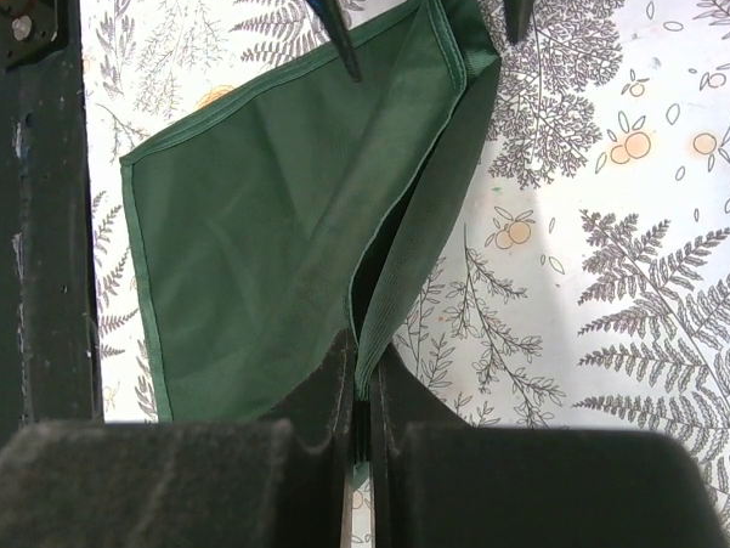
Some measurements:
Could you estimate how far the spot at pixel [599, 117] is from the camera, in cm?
Depth: 20.7 cm.
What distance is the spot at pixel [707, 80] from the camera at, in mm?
Somewhere near 193 mm.
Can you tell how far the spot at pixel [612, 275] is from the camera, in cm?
Looks like 19.8 cm.
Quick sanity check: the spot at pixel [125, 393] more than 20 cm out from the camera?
yep
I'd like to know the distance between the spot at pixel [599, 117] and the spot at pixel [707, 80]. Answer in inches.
Roughly 1.6 in in a straight line.
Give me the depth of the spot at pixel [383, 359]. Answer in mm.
Around 115 mm.
